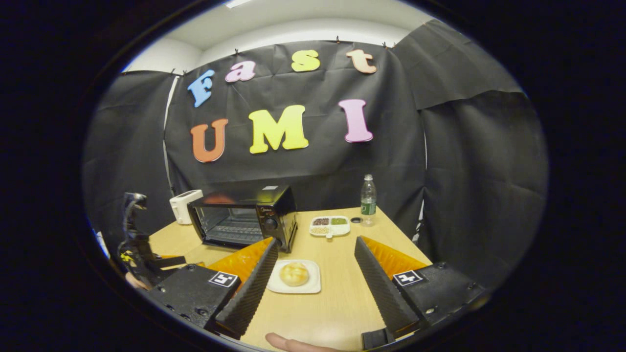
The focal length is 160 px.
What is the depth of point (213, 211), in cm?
51.5
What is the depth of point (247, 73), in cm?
76.5
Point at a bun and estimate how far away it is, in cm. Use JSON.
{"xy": [293, 274], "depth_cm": 28.6}
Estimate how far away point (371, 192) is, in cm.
53.9
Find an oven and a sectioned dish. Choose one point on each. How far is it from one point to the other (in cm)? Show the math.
Oven: pixel (244, 215), depth ≈ 63.1 cm
Sectioned dish: pixel (330, 226), depth ≈ 59.7 cm
Offset in the image plane ≈ 37.3 cm
Depth offset = 63.1 - 59.7 = 3.4 cm
Total distance = sqrt(offset in the image plane^2 + depth offset^2) = sqrt(37.3^2 + 3.4^2) = 37.5 cm
